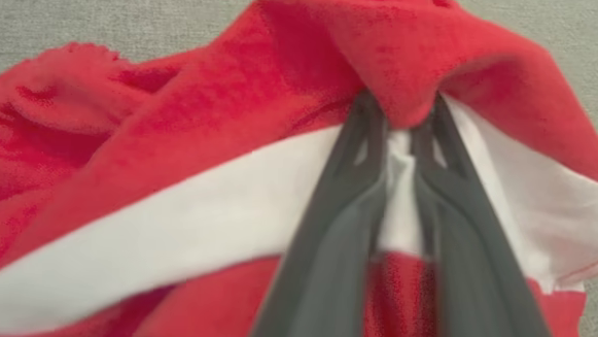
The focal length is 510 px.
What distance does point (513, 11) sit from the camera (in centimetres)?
31.1

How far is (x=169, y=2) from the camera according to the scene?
23.5cm

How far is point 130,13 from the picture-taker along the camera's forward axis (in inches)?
8.89

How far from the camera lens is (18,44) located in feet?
0.670
